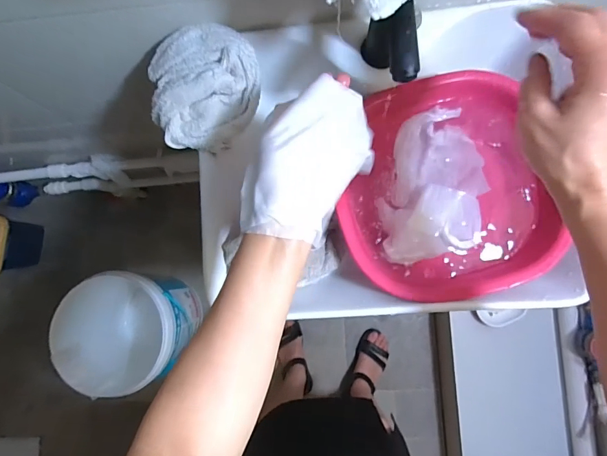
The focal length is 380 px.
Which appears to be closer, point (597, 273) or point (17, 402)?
point (597, 273)

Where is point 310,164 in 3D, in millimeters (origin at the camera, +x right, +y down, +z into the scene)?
(6, -58, 343)

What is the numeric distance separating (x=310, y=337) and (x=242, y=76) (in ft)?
3.14

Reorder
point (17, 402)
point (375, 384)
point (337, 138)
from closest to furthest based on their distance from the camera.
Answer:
point (337, 138) < point (375, 384) < point (17, 402)

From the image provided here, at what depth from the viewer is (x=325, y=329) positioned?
4.123 ft

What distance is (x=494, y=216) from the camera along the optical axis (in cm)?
51.5

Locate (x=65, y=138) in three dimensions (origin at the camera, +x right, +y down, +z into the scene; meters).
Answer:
(-0.557, -0.209, 0.879)

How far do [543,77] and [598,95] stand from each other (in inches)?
1.94

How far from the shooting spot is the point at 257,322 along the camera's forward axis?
31.3 cm

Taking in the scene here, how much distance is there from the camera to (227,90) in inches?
18.16

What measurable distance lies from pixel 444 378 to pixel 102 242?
1262 millimetres

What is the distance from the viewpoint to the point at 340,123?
0.36m

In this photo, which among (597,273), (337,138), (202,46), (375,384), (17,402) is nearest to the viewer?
(597,273)

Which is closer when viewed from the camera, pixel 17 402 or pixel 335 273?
pixel 335 273

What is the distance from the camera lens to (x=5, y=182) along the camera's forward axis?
1044 mm

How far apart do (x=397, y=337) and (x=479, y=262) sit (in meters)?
0.81

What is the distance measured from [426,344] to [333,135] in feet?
3.50

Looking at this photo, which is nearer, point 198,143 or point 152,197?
point 198,143

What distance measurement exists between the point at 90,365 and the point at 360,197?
89.5cm

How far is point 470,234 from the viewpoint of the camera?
0.50 metres

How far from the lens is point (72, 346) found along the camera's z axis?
97.5cm

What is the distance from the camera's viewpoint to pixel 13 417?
1.33 metres

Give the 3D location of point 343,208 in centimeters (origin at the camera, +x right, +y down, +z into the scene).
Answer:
(5.0, -2.4, 47.7)
